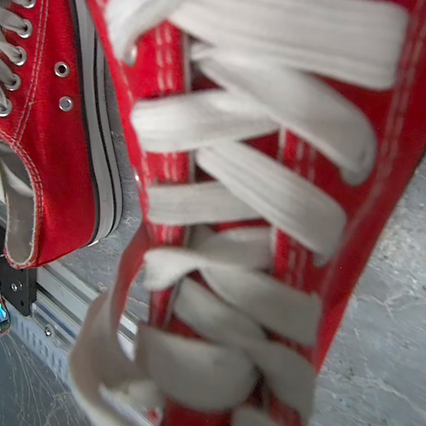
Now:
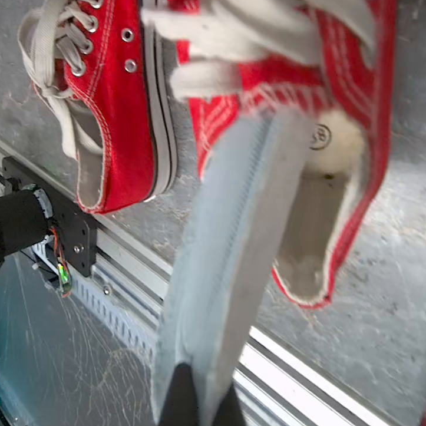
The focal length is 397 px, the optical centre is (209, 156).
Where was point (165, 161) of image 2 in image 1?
[108, 205]
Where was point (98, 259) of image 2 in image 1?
[38, 296]
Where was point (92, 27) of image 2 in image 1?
[20, 60]
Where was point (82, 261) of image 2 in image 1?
[21, 299]
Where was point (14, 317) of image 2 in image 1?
out of view
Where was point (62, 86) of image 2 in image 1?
out of view
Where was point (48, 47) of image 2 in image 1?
out of view
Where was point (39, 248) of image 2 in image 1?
out of view
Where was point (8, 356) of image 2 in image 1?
out of view
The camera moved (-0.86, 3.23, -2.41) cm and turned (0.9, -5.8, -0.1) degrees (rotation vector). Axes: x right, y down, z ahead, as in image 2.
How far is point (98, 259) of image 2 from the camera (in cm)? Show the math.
Match in image 1: (38, 296)
Lens distortion: small, but non-square pixels can throw off triangulation
Estimated depth ≈ 43.9 cm
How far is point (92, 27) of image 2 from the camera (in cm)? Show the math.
Match in image 1: (20, 60)
Lens distortion: small, but non-square pixels can throw off triangulation
Estimated depth ≈ 26.9 cm
